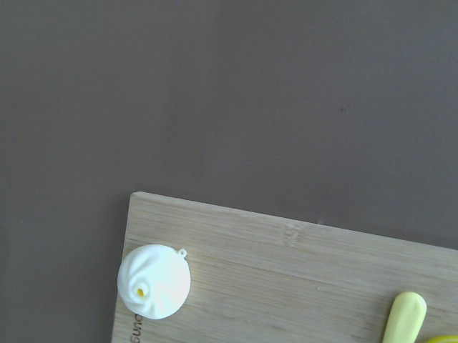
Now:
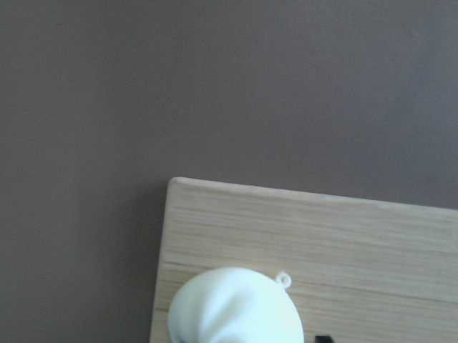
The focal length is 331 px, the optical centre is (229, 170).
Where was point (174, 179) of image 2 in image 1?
[133, 193]
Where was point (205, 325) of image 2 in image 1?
[131, 272]
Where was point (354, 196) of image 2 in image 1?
[237, 207]
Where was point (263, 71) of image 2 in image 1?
[188, 130]
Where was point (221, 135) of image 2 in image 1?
[164, 168]
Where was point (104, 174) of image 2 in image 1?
[102, 187]
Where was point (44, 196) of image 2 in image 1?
[71, 197]
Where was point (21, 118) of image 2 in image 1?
[59, 153]
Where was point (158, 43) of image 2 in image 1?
[131, 112]
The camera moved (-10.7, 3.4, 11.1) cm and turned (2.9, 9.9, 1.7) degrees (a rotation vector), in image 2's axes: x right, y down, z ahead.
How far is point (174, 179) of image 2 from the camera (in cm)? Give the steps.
Same point in image 1: (133, 193)
Lens distortion: small
Without the rotation = (133, 193) rotated by (-2.9, -9.9, -1.7) degrees = (67, 216)
Parallax in x = 67 - 174 = -107 px
Pixels from centre = 67 - 229 = -162 px
Depth = (focal length * move right - pixels from centre * move ahead) / parallax = (331 * (-10.7) - (-162) * 11.1) / (-107) = (-3541.7 - (-1798.2)) / (-107) = -1743.5 / (-107) = 16.3 cm
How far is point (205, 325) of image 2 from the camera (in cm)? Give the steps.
Same point in image 1: (131, 272)
Lens distortion: small
Without the rotation = (131, 272) rotated by (-2.9, -9.9, -1.7) degrees = (66, 303)
Parallax in x = 66 - 205 = -139 px
Pixels from centre = 66 - 229 = -163 px
Depth = (focal length * move right - pixels from centre * move ahead) / parallax = (331 * (-10.7) - (-163) * 11.1) / (-139) = (-3541.7 - (-1809.3)) / (-139) = -1732.4 / (-139) = 12.5 cm
